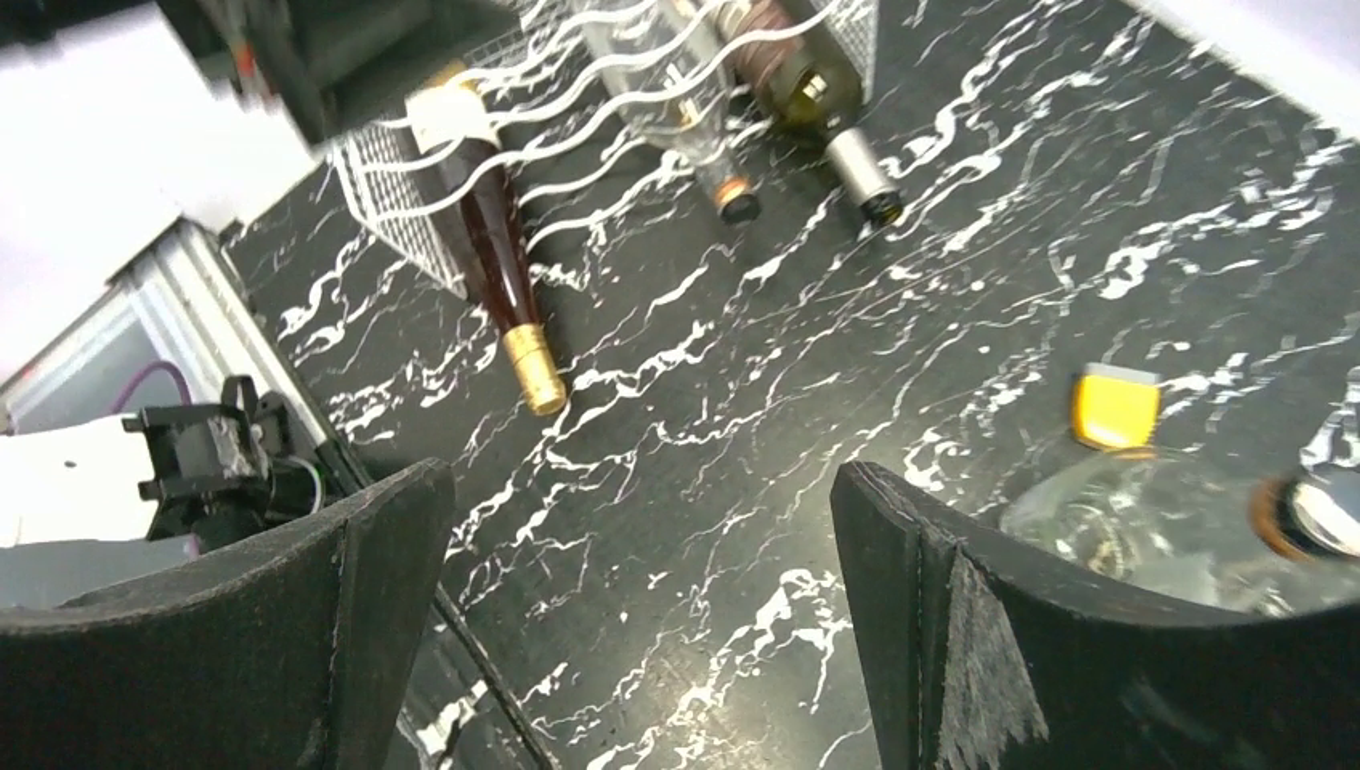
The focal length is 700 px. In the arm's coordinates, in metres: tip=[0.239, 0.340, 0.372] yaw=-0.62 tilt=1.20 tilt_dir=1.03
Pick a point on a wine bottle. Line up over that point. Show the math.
Wine bottle: at (478, 228)
Going straight down, the gripper lands at: (776, 576)
Error right in the image ≈ -0.205 m
Error up in the image ≈ 0.258 m
Image right, in the arm's axes = (cos(yaw), sin(yaw)) = (cos(-0.62), sin(-0.62)) = (0.814, -0.581)
Image up, in the arm's axes = (-sin(yaw), cos(yaw)) = (0.581, 0.814)
Move = error right * image right + error up * image up = -0.205 * (0.814, -0.581) + 0.258 * (0.581, 0.814) = (-0.017, 0.329) m
New position = tip + move = (0.239, 0.340) + (-0.017, 0.329) = (0.222, 0.669) m
Distance to move = sqrt((-0.017)^2 + 0.329^2) = 0.329 m
Lined up to begin with (within 0.02 m)? 0.329 >= 0.02, so no
